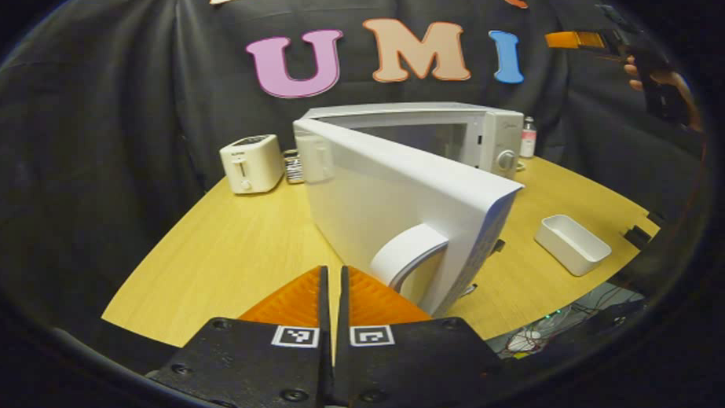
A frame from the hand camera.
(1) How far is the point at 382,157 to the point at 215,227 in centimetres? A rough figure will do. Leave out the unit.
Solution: 44
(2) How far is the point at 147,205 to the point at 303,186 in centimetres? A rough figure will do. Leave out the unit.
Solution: 51
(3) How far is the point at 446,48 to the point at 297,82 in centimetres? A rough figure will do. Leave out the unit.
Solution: 52
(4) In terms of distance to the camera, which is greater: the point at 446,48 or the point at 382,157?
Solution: point at 446,48
